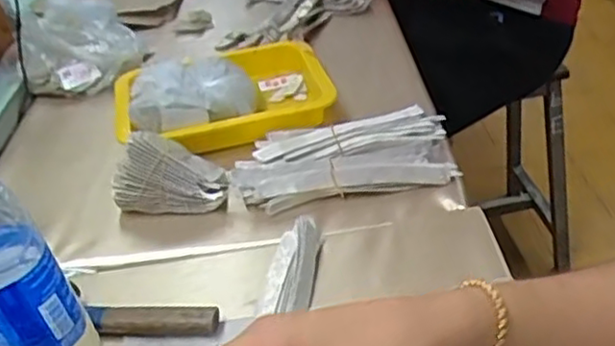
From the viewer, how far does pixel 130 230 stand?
2.304 feet

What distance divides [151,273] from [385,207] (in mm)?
234

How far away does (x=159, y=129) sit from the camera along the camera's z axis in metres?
0.767

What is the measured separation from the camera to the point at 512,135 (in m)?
1.680

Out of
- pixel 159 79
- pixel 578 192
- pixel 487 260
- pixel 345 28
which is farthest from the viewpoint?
pixel 578 192

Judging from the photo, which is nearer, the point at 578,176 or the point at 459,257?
the point at 459,257

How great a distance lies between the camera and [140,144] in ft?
2.250

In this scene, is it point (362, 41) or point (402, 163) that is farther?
point (362, 41)

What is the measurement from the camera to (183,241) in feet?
2.258

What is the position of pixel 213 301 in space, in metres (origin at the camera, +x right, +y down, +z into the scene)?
(-0.080, 0.110, 0.585)

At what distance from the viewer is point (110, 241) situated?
689 mm

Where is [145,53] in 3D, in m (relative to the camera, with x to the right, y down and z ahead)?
(-0.238, -0.176, 1.041)

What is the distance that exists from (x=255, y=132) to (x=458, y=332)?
517mm

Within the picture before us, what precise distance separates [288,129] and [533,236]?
973mm

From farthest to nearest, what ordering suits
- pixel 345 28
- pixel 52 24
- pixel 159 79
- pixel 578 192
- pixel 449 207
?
pixel 578 192 → pixel 345 28 → pixel 52 24 → pixel 159 79 → pixel 449 207

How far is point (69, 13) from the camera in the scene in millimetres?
997

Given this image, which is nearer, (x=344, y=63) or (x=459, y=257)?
(x=459, y=257)

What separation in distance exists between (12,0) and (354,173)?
1.836ft

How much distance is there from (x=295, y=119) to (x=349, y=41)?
1.020ft

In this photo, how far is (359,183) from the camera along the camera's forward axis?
0.695 meters

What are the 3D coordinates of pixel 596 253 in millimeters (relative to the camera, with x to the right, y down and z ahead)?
(704, 195, 1600)

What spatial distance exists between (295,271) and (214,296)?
0.244ft

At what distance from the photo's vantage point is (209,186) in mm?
699
